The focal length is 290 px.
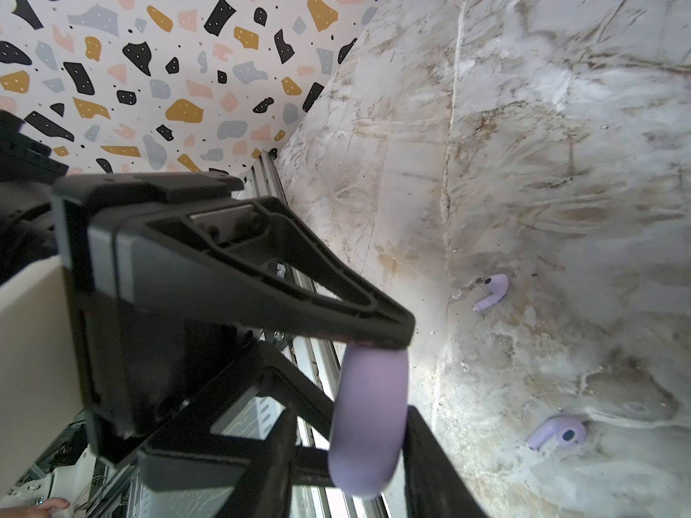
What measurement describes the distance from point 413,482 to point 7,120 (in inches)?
9.61

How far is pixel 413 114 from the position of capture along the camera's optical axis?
0.33 m

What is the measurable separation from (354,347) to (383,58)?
1.439 feet

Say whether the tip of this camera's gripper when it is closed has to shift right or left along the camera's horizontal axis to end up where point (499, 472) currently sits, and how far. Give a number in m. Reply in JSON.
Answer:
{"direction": "right", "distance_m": 0.097}

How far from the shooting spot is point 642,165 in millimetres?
178

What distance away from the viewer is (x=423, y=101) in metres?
0.33

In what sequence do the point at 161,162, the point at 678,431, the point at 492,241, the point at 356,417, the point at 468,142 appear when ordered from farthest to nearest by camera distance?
1. the point at 161,162
2. the point at 468,142
3. the point at 492,241
4. the point at 678,431
5. the point at 356,417

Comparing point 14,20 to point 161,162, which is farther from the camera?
point 161,162

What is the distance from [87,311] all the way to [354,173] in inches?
12.80

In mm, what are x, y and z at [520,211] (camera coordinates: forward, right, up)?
(220, 133, 34)

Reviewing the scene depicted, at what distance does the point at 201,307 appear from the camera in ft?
0.26

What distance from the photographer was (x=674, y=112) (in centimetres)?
17.4

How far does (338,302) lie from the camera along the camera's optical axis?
0.08 metres

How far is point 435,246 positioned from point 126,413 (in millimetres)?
234

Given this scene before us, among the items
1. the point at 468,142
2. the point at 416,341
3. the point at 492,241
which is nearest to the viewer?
the point at 492,241

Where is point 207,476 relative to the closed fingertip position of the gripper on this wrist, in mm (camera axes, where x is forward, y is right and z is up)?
(5, -47, -19)

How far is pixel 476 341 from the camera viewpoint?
0.21 m

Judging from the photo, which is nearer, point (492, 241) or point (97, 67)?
point (492, 241)

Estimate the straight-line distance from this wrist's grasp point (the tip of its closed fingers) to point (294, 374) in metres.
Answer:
0.05

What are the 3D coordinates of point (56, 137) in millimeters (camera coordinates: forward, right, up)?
(501, -494, 194)

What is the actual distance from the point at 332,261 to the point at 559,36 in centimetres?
28.4

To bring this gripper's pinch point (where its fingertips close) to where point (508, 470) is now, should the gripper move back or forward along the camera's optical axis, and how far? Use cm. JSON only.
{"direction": "forward", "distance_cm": 8.6}

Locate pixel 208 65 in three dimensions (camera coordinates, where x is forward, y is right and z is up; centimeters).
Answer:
(50.1, -23.6, 31.3)

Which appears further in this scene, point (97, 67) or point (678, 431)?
point (97, 67)

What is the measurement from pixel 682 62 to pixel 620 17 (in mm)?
61

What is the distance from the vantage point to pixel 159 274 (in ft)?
0.25

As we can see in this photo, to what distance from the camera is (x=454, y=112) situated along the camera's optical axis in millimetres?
292
